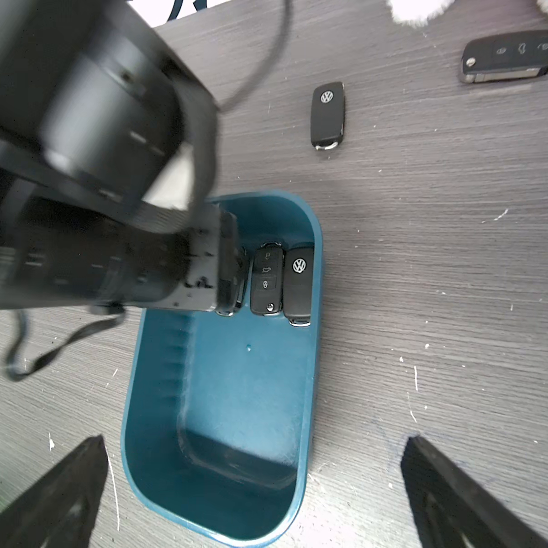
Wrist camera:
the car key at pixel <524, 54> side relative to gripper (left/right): right
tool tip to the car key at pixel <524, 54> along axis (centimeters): 23.7
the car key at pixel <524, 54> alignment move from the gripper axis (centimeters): 21.0 right, 12.7 up
